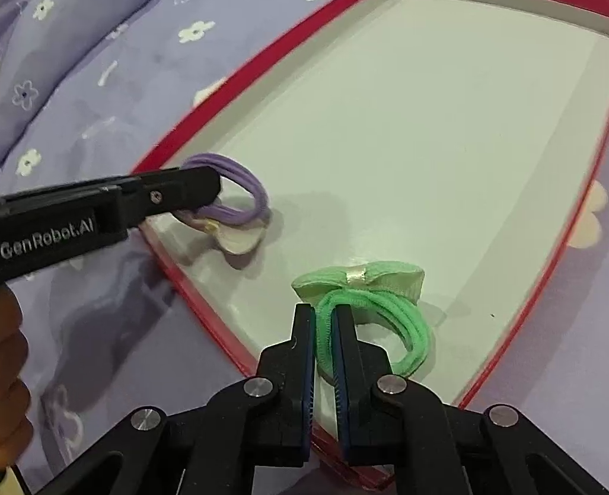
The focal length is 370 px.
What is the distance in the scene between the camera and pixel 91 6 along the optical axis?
1.299ft

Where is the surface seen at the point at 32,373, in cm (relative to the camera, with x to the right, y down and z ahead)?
(-17.8, 8.6, 18.0)

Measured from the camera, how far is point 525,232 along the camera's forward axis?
0.404 ft

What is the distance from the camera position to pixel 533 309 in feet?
0.35

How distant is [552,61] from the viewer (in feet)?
0.51

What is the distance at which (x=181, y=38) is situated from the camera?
0.33m

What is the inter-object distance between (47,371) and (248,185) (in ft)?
0.55

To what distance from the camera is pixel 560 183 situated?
125 millimetres

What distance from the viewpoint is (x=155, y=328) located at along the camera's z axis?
152mm

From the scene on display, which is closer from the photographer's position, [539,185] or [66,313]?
[539,185]

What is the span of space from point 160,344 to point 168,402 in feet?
0.09

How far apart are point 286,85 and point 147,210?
0.15 metres

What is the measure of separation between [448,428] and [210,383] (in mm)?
88

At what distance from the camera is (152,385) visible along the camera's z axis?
0.441 feet

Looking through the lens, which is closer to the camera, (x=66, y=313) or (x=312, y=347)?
(x=312, y=347)

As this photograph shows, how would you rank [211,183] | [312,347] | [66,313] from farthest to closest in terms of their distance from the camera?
[66,313] > [211,183] > [312,347]

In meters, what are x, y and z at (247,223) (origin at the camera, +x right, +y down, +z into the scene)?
(-0.026, -0.011, 0.167)
